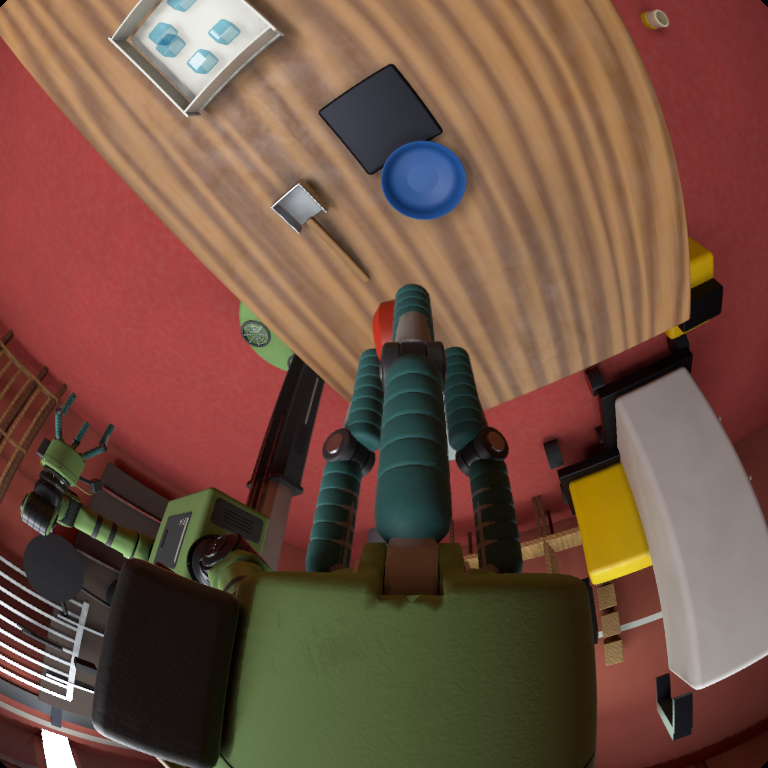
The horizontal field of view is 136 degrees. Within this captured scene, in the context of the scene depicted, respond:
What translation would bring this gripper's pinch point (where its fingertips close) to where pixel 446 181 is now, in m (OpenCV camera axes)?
(0.072, -0.263, 0.242)

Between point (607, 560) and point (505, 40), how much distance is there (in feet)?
7.218

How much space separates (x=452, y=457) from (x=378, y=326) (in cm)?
10.5

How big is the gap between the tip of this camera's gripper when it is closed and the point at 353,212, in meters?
0.380

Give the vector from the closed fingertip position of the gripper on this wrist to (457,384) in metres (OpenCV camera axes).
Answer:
(0.016, 0.011, -0.007)

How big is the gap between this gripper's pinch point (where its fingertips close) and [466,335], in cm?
46.5

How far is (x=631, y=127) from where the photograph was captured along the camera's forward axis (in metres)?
0.266

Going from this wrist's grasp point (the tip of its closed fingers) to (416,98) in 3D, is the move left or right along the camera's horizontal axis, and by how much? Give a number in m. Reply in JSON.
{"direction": "right", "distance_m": 0.028}

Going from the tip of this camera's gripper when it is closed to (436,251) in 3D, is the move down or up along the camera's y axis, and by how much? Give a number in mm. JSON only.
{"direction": "up", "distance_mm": 191}

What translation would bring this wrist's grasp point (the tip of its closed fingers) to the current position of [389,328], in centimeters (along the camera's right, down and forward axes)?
(-1.0, -1.1, -0.7)

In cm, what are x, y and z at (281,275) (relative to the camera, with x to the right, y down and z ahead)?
(-17.0, -18.0, 50.0)

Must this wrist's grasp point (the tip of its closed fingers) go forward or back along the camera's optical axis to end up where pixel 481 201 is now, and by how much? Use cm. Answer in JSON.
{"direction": "forward", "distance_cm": 26.6}

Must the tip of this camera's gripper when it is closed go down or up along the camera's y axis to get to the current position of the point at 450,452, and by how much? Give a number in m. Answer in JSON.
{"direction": "down", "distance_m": 0.052}

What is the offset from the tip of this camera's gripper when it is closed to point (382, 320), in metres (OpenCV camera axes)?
(-0.013, -0.014, -0.006)

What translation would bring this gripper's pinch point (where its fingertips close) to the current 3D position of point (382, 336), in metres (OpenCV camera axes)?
(-0.013, -0.007, -0.007)

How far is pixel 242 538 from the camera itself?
0.470 meters

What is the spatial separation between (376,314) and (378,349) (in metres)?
0.015

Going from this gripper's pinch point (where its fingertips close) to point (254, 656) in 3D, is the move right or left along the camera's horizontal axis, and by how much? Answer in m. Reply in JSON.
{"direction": "left", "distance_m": 0.032}

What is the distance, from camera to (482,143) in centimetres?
33.7

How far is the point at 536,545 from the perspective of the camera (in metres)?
2.445
